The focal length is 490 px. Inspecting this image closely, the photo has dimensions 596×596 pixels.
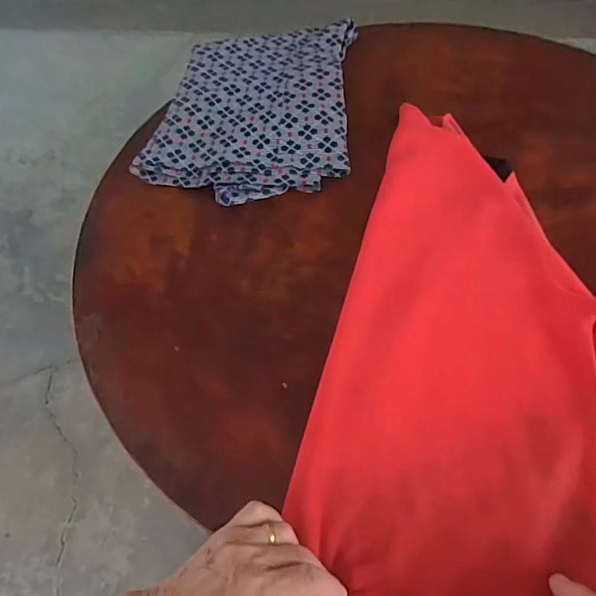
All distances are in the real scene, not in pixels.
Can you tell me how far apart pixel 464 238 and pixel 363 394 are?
0.706 ft

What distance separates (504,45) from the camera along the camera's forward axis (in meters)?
0.78

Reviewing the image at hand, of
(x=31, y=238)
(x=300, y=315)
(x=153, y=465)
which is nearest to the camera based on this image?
(x=153, y=465)

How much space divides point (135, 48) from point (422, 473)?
1940mm

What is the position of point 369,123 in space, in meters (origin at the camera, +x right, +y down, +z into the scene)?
(0.100, -0.244, 0.679)

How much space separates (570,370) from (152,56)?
1841 mm

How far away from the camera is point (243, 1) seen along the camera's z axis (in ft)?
6.74

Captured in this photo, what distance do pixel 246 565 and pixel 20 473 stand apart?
2.991 ft

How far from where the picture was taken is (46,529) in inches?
37.48

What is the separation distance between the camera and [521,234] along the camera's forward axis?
0.53 m

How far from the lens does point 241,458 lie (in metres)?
0.43

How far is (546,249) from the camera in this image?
516 millimetres

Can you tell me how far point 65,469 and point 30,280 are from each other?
21.57 inches

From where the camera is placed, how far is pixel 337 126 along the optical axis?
63.4 centimetres

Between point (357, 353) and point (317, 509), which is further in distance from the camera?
point (357, 353)

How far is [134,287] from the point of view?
550 mm

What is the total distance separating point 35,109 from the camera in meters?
1.67

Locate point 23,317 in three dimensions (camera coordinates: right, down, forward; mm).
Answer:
(-699, 50, 1238)

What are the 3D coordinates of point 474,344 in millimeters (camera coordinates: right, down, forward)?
(168, 44, 463)

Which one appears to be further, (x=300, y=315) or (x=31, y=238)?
(x=31, y=238)

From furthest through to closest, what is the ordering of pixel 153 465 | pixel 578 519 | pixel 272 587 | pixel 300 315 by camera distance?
pixel 300 315 → pixel 153 465 → pixel 578 519 → pixel 272 587

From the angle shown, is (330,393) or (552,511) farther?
(330,393)

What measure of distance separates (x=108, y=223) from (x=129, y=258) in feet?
0.23
